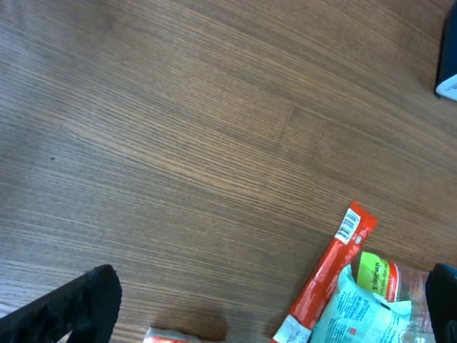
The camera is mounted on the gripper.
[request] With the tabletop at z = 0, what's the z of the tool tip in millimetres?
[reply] 175
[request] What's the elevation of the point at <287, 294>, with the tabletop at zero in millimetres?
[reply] 0
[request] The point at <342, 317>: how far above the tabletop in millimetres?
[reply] 28
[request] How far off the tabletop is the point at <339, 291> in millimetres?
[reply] 21
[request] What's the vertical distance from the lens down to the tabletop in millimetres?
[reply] 266
